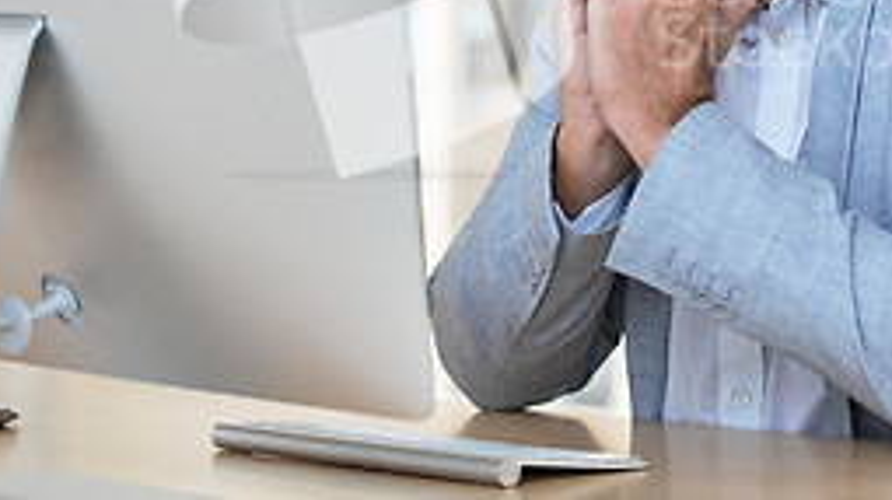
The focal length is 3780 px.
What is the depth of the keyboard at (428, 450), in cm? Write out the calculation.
Edges: (212, 428), (630, 472)
True size ≈ 26.0 cm
Apparent size = sqrt((630 - 212)^2 + (472 - 428)^2) = 420 px
Distance from the camera = focal length * true size / apparent size = 3780 * 26.0 / 420 = 234.0 cm
